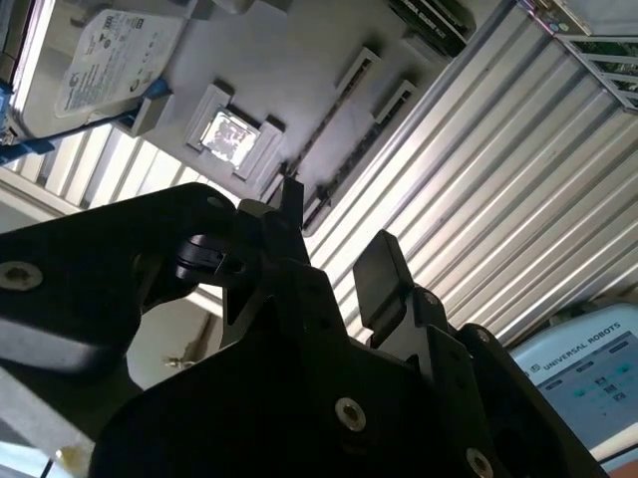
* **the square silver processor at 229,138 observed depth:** 30.4 centimetres
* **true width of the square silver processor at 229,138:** 3.6 centimetres
